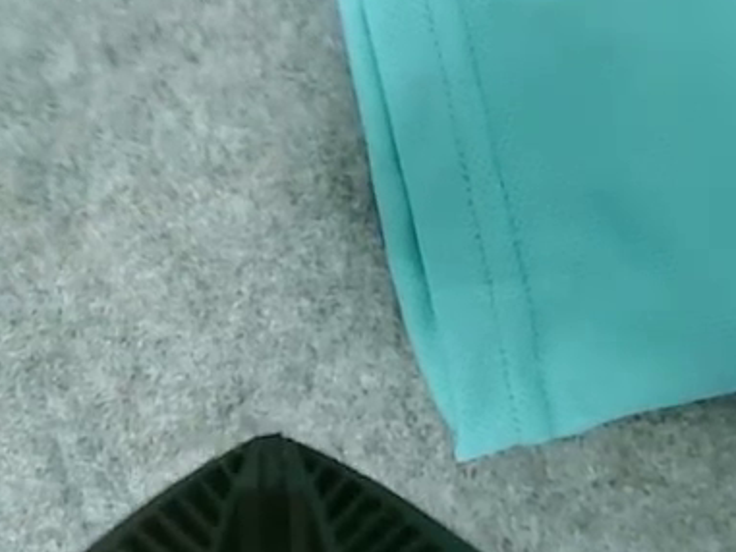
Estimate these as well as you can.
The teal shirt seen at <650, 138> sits 6.9 in from the camera.
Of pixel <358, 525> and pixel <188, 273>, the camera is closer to pixel <358, 525>.
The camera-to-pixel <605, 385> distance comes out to 7.0 in.
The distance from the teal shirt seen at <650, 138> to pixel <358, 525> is 4.1 in.
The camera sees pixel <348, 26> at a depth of 7.0 in.
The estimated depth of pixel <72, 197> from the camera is 7.4 in.
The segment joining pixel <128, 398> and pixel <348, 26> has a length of 3.6 in.
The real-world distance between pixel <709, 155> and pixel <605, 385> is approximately 1.9 in.
